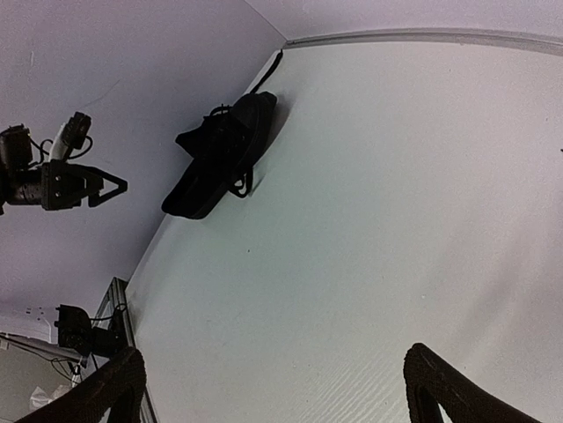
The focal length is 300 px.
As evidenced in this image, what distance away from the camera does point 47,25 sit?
41.1cm

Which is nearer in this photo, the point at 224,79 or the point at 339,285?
the point at 339,285

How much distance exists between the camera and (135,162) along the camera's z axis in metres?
0.625

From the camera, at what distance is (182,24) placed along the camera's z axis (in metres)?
0.556

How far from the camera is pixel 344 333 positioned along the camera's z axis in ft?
0.854

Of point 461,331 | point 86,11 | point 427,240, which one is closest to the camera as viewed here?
point 461,331

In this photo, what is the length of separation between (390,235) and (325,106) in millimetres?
238

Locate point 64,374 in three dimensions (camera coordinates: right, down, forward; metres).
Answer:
(-0.641, 0.492, 0.678)

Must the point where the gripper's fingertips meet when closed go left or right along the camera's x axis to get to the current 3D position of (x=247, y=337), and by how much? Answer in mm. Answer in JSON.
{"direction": "left", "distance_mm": 35}

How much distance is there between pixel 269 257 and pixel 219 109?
0.352 metres

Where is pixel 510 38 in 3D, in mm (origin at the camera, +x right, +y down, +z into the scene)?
(274, -202, 237)

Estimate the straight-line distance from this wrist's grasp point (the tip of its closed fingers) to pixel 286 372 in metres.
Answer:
0.221

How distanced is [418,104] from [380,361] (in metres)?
0.271

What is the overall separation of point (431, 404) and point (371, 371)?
0.550 feet

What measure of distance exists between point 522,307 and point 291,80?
0.511 metres

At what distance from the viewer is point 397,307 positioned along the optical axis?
0.774 feet

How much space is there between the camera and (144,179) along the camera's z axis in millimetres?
649

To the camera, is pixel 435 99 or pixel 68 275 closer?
pixel 435 99

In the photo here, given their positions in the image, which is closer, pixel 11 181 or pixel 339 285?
pixel 339 285

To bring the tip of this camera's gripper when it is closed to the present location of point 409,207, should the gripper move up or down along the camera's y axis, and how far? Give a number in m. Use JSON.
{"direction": "up", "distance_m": 0.056}

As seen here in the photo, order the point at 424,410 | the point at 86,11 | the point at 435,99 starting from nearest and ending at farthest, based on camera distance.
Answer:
the point at 424,410
the point at 435,99
the point at 86,11

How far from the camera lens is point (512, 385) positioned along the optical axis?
142 mm

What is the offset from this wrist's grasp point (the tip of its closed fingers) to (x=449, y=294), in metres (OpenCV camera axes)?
(0.136, 0.014, 0.114)

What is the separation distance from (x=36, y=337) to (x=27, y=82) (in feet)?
1.683

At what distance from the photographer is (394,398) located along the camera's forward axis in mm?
199

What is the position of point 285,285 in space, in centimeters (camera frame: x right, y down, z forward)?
(1.2, 8.2, 33.6)

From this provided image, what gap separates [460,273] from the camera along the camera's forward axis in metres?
0.208
